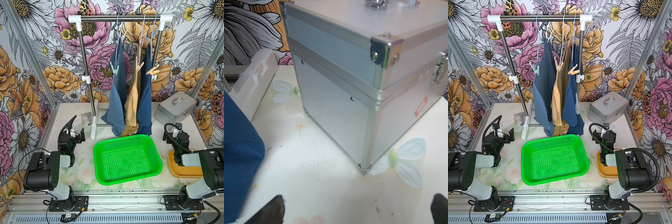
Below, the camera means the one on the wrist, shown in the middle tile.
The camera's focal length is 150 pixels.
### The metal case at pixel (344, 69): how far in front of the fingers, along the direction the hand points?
7.4 cm

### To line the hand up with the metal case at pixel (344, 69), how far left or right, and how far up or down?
left by 1.3 cm, up by 6.3 cm

